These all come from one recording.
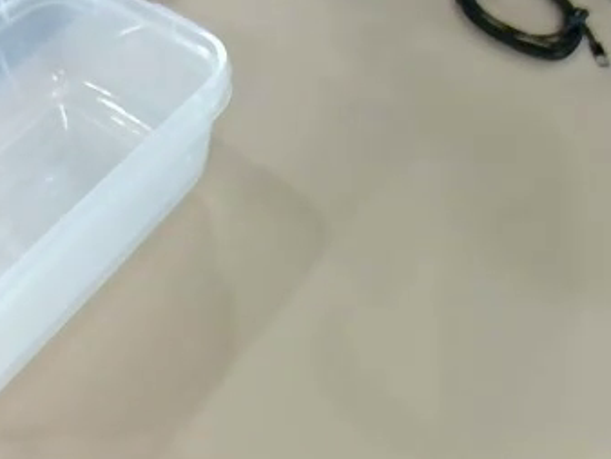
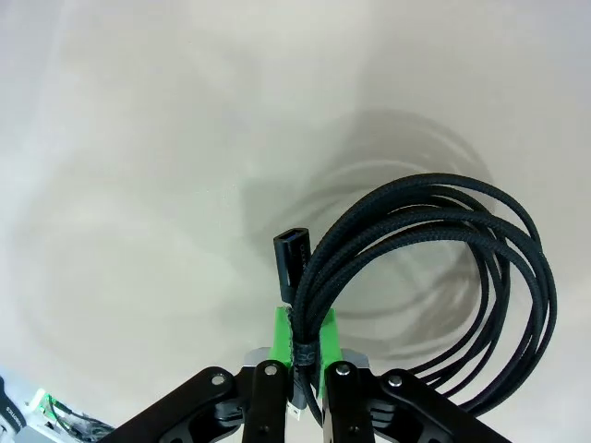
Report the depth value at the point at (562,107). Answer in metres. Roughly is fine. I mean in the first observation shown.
approx. 0.59 m
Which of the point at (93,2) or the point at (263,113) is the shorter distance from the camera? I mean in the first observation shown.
the point at (93,2)
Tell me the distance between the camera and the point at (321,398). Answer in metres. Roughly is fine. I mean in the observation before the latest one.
approx. 0.42 m
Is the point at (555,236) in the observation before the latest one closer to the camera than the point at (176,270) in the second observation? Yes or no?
no
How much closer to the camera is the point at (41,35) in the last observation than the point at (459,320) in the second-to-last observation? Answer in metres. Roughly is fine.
0.34 m
